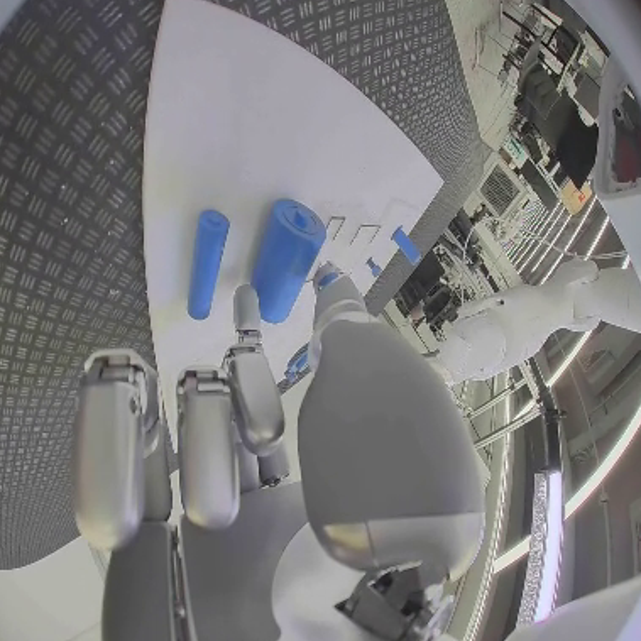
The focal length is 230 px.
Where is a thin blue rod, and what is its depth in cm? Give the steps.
Pixel: (207, 262)
Endpoints: (194, 318), (215, 212)
Size in the image = √((215 - 194)² + (318 - 212)²) = 108 px
Physical size ≈ 4.9 cm
Distance = focal length · physical size / size in the image = 230 · 4.9 / 108 = 10.4 cm
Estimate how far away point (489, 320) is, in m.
0.304
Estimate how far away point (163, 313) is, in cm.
12.2
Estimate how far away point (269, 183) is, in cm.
11.0
